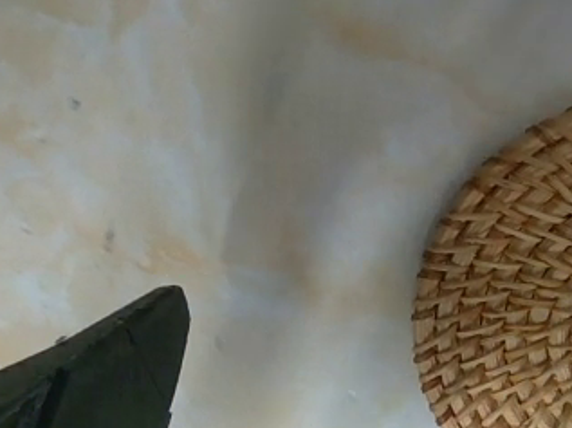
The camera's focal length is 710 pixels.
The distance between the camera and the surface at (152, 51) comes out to 6.7 inches.
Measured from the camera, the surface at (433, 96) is 5.9 inches away.
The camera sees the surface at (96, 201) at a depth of 7.3 inches.
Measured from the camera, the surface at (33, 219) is 7.5 inches away.
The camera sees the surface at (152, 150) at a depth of 6.9 inches.
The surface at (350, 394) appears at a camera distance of 6.8 inches.
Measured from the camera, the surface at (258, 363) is 7.0 inches away.
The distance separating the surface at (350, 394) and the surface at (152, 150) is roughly 3.0 inches.
